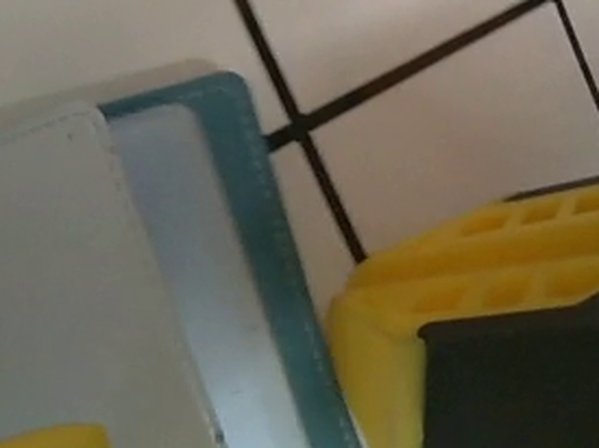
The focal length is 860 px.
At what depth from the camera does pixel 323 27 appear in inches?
7.30

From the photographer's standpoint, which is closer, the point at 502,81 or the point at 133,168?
the point at 133,168

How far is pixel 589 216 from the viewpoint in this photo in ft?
0.509

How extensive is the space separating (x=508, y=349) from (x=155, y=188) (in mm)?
71

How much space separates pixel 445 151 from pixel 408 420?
0.080 metres

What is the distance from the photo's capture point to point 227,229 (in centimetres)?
16.8

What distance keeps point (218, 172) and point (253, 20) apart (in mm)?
33

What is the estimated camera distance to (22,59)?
14.9 cm

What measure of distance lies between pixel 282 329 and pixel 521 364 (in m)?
0.058

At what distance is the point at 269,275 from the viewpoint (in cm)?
17.2

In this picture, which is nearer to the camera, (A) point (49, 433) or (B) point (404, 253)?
(A) point (49, 433)

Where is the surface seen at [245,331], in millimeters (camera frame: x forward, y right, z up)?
(168, -10, -20)

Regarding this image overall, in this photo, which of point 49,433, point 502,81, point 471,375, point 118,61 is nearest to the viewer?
point 49,433

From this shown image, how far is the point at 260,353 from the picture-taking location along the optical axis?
0.170 m

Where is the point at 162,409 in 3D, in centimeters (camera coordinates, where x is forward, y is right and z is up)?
(13.9, -2.1, -2.9)

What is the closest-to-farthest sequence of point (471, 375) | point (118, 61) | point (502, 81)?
point (471, 375) → point (118, 61) → point (502, 81)

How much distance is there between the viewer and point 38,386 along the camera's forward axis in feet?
0.437

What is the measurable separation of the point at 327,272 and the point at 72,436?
0.307 ft

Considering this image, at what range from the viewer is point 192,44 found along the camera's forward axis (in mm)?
167

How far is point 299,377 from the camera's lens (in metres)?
0.173

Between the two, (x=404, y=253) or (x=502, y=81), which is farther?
(x=502, y=81)

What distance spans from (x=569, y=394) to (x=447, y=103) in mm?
97

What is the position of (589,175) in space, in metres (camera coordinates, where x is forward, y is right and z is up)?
(0.234, 0.081, 0.014)
